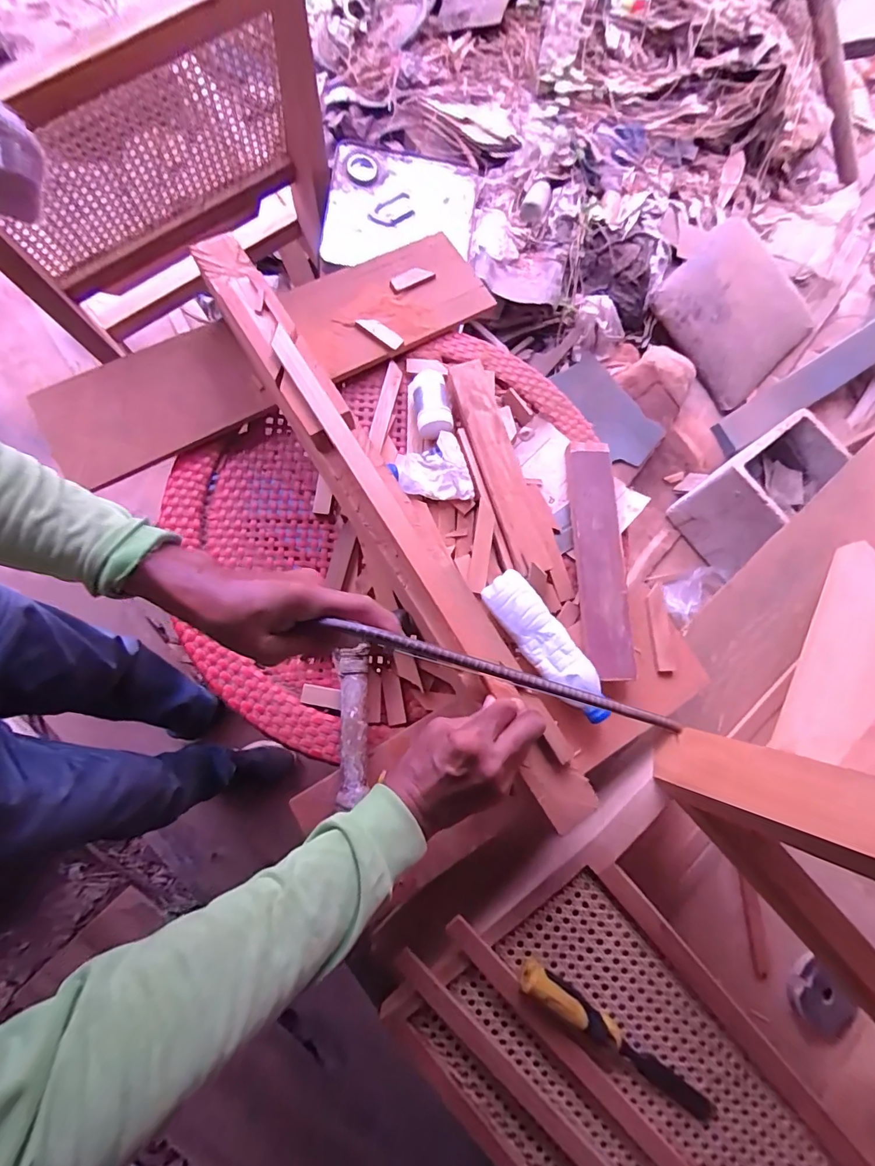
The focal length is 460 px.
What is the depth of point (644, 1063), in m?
0.460
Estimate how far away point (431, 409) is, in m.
0.593
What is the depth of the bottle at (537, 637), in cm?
54.4
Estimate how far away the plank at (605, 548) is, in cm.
58.9
